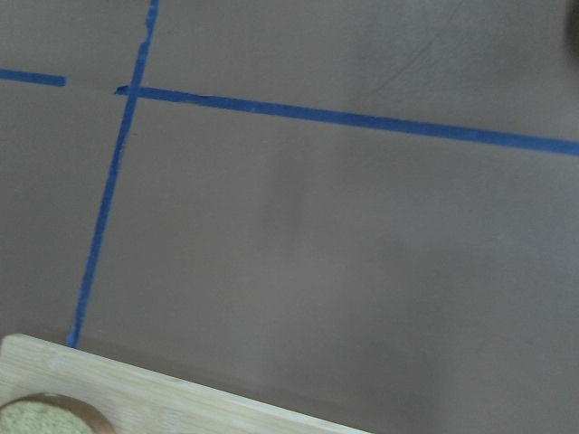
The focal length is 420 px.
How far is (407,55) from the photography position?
0.328 metres

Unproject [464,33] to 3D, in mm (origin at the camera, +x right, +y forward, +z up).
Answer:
(134, 322, 141)

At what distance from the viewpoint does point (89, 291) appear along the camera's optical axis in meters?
0.360

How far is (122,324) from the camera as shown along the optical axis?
1.147 ft

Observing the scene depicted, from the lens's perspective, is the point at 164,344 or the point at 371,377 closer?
the point at 371,377

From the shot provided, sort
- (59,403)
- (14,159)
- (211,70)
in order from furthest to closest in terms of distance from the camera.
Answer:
(14,159) → (211,70) → (59,403)

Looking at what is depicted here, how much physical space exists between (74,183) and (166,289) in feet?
0.434

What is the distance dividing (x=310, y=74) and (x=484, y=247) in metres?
0.190

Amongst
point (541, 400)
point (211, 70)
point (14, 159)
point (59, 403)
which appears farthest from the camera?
point (14, 159)

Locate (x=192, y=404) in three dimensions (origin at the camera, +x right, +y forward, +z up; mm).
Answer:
(-74, 315, -142)

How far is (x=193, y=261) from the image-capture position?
0.344 m

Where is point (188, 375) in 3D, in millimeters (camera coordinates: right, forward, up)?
(-81, 332, -127)

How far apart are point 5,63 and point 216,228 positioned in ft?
0.910

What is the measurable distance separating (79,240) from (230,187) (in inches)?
5.71

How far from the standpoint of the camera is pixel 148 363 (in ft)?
1.117

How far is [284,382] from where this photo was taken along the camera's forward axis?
0.317 meters

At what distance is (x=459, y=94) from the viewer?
12.47 inches

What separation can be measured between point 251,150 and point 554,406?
286 mm

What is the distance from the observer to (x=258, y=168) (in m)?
0.342

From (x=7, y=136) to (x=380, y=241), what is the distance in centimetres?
35.9

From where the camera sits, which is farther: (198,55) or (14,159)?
(14,159)

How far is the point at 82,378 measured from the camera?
33.4 centimetres
